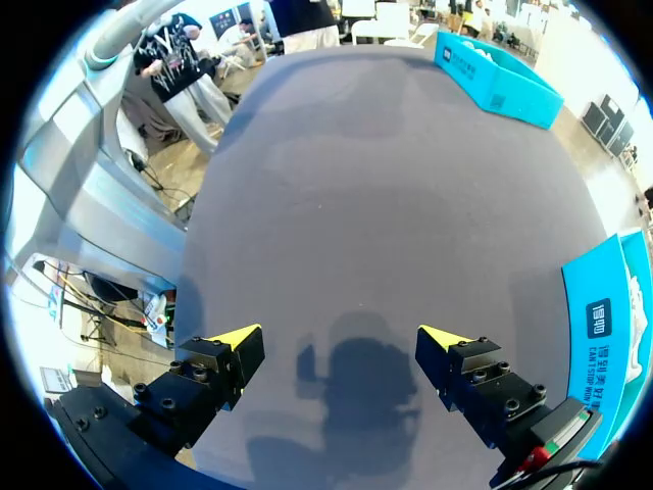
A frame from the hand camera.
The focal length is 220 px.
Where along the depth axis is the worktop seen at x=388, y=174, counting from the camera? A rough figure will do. 30 cm
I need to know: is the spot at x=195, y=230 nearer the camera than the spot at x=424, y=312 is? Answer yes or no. No
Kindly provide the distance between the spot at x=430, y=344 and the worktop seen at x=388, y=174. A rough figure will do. 27 cm
